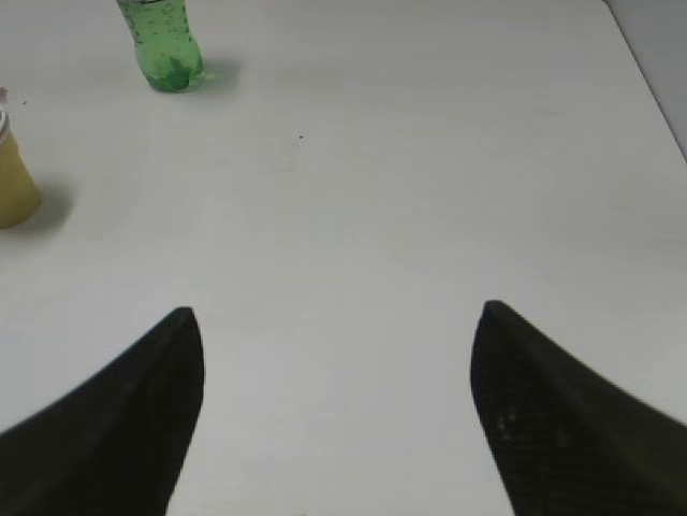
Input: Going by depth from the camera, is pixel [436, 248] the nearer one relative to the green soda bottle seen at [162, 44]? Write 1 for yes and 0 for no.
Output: 1
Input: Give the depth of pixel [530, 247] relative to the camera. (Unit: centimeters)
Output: 40 cm
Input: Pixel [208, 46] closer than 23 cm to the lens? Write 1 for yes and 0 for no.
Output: 0
